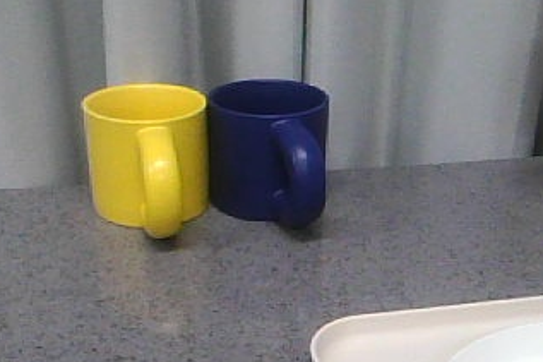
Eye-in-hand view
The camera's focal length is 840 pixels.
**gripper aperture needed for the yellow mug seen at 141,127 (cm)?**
8.3 centimetres

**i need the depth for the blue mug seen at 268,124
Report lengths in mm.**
571 millimetres

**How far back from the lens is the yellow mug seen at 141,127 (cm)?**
56.2 centimetres

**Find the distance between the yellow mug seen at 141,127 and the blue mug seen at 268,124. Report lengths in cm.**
8.5 centimetres

